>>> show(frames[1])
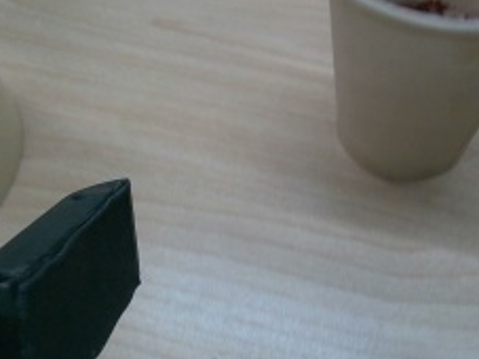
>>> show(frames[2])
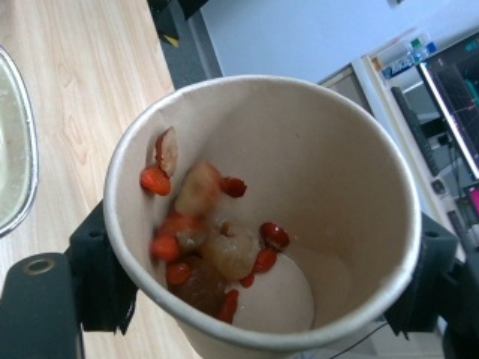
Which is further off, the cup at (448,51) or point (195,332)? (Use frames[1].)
point (195,332)
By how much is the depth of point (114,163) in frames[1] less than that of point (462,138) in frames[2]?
131 cm
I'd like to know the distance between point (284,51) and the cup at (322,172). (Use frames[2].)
154 cm
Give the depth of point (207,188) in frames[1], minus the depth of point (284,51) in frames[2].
-134 cm
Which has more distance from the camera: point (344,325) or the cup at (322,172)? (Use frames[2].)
the cup at (322,172)
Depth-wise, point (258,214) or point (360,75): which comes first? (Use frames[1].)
point (360,75)
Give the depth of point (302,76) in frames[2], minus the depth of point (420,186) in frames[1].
130 cm
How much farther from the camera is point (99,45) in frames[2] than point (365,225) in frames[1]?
27 cm
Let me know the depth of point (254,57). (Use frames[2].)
162 cm
